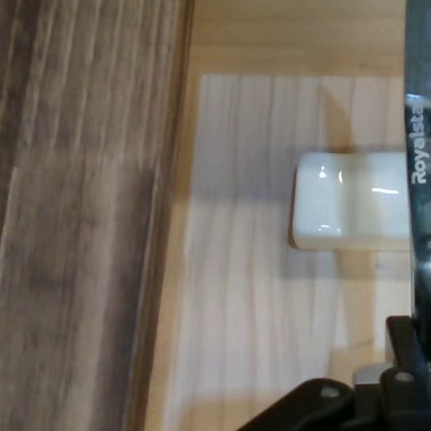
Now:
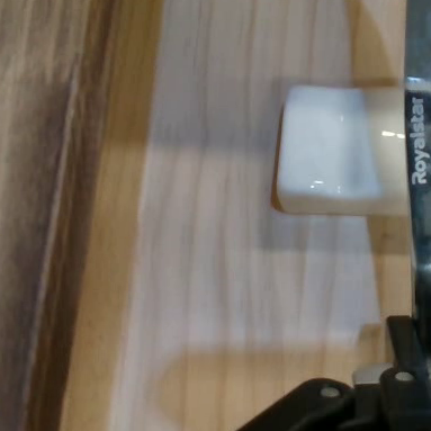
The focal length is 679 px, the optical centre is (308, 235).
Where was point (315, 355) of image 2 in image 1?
[324, 360]
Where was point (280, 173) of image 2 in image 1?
[295, 219]
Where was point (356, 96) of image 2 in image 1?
[352, 159]
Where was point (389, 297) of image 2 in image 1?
[381, 314]
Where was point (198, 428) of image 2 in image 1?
[235, 419]
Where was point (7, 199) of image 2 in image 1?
[115, 246]
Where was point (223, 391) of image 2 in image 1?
[253, 390]
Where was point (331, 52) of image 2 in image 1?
[332, 125]
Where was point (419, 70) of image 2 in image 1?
moved
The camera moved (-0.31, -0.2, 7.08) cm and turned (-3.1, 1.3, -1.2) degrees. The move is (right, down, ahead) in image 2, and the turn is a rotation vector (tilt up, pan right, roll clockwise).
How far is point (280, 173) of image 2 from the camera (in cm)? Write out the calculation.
In image 1: (295, 219)
Lens distortion: small
Corrected for the turn = (295, 219) rotated by (3.1, -1.3, 1.2) degrees = (280, 182)
Shift in y = 182 - 173 = 9 px, too small to triangulate
Depth: about 23.1 cm
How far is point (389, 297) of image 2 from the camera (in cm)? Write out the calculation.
In image 1: (381, 314)
Lens distortion: small
Corrected for the turn = (381, 314) rotated by (3.1, -1.3, 1.2) degrees = (364, 278)
Shift in x = 364 - 389 = -25 px
Pixels from centre = 364 - 308 = 56 px
Depth = (focal length * move right - pixels from centre * move ahead) / shift = (679 * (-0.31) - 56 * 7.08) / (-25) = (-210.49 - 396.48) / (-25) = -606.97 / (-25) = 24.3 cm
